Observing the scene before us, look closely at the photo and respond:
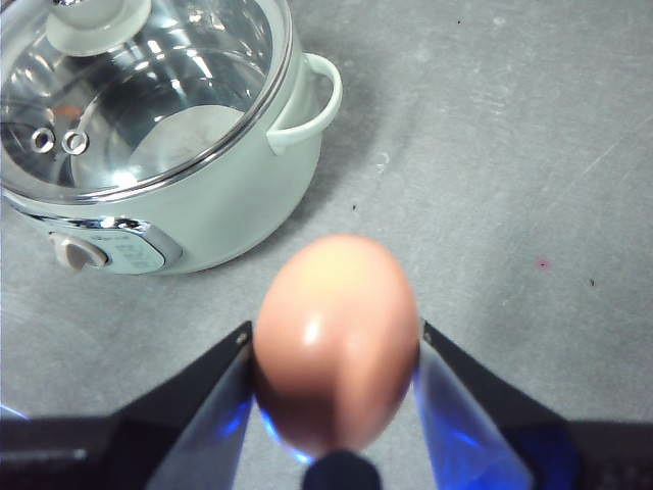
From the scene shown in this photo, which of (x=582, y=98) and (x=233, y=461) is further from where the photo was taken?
(x=582, y=98)

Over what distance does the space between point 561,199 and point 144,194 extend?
0.321 meters

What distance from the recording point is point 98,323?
389mm

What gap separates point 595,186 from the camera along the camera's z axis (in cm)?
38.5

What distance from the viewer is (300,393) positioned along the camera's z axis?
0.099 m

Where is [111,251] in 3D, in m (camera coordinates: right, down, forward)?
(-0.151, 0.005, 0.312)

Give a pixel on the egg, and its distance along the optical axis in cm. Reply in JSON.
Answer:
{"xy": [337, 337], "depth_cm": 9.9}

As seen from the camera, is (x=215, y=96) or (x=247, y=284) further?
(x=215, y=96)

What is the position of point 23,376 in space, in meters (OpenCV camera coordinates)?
(-0.253, 0.108, 0.376)

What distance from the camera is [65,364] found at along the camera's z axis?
14.82 inches

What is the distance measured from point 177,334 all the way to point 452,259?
0.232 metres

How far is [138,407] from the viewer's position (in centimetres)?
8.3

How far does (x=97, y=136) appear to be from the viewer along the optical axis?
1.319 feet

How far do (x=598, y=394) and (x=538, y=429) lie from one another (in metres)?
0.306

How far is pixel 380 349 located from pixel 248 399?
3.8 cm

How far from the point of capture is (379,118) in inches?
17.41

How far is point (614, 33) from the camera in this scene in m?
0.449

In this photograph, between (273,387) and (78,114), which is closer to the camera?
(273,387)
